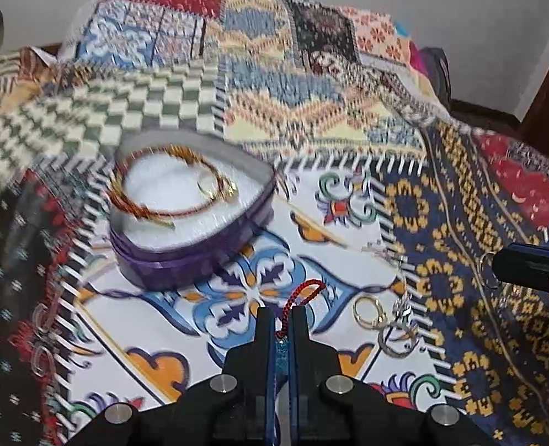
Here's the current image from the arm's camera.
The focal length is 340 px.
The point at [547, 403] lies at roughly 13.6 cm from the camera.
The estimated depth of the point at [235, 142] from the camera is 25.0 cm.
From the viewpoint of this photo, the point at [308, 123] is 25.9 cm away.
